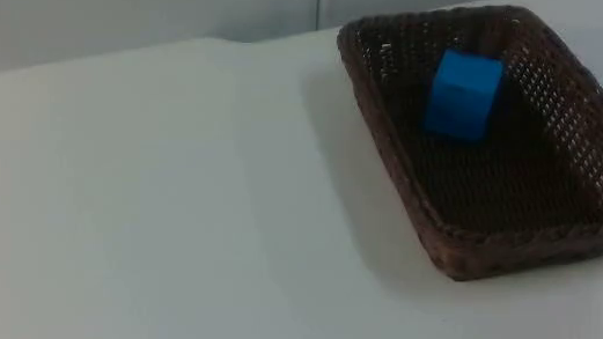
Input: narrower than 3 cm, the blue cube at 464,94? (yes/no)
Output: no
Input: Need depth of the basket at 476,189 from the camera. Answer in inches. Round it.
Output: approx. 23 in
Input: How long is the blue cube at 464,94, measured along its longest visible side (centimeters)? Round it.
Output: approx. 7 cm
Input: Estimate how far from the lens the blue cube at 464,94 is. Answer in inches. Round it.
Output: approx. 23 in
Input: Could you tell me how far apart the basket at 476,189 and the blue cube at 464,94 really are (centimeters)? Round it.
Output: approx. 8 cm
